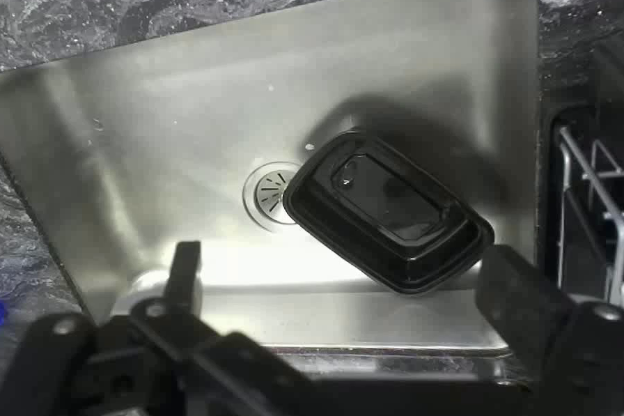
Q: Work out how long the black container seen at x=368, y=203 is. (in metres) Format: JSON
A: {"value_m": 0.225}
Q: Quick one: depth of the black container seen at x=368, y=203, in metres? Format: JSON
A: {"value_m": 0.637}
